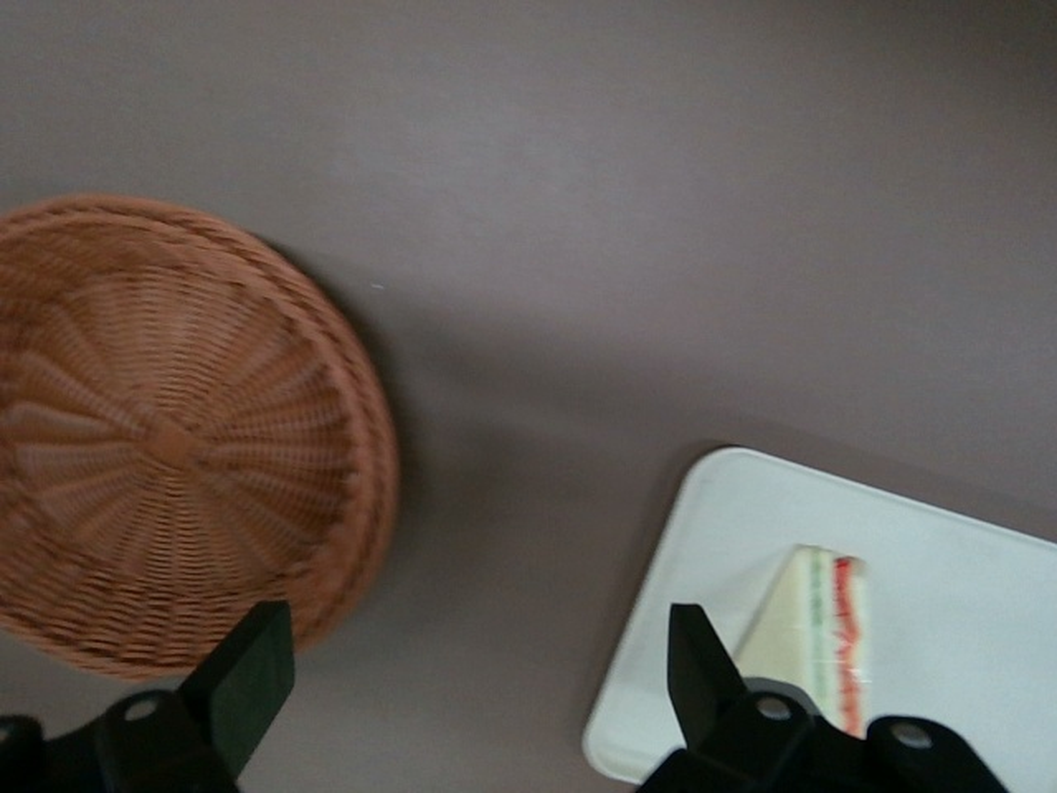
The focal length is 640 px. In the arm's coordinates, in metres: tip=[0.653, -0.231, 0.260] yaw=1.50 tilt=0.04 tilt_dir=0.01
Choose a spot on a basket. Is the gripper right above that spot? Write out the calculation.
Basket: at (200, 446)
Spot straight below the gripper: (510, 405)
Error right in the image ≈ -0.197 m
Error up in the image ≈ -0.021 m
Image right, in the arm's axes = (cos(yaw), sin(yaw)) = (cos(1.50), sin(1.50)) = (0.071, 0.997)
Image up, in the arm's axes = (-sin(yaw), cos(yaw)) = (-0.997, 0.071)
Move = error right × image right + error up × image up = -0.197 × (0.071, 0.997) + (-0.021) × (-0.997, 0.071) = (0.007, -0.198) m
Target = tip + move = (0.653, -0.231) + (0.007, -0.198) = (0.660, -0.429) m
Distance to move = √(0.007² + (-0.198)²) = 0.198 m
Lined up (within 0.02 m)? 0.198 ≥ 0.02, so no
